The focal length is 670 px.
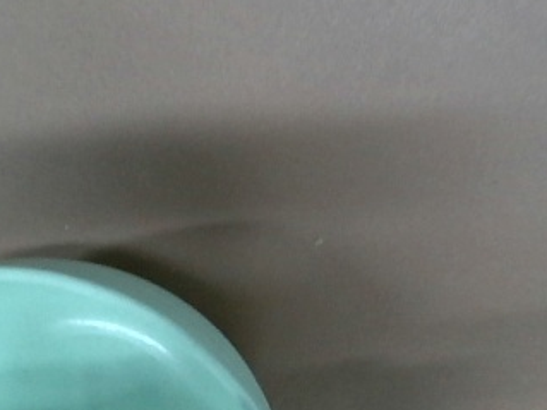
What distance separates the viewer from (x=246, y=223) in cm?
19.8

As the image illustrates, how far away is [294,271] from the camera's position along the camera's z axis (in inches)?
7.89

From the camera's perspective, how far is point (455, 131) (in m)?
0.187

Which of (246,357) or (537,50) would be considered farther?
(246,357)

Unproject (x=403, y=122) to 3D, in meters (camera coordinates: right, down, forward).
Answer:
(0.037, -0.023, 0.187)

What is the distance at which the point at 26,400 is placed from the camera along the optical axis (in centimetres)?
20.6

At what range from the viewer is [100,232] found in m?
0.202

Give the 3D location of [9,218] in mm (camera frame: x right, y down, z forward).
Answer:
(-79, 4, 203)

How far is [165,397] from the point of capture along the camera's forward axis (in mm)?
203

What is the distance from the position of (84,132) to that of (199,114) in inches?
1.34

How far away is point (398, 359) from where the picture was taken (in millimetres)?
205

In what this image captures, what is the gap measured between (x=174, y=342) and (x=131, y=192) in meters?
0.053

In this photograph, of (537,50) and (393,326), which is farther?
(393,326)

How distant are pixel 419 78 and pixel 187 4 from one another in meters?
0.067

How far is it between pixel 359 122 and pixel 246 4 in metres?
0.045

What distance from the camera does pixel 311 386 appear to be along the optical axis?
0.209 meters

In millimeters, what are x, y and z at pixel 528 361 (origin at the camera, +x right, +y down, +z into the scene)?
(79, 49, 201)

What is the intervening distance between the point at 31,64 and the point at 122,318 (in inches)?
3.03

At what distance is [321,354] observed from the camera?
20.6 centimetres

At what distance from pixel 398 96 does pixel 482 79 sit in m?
0.024
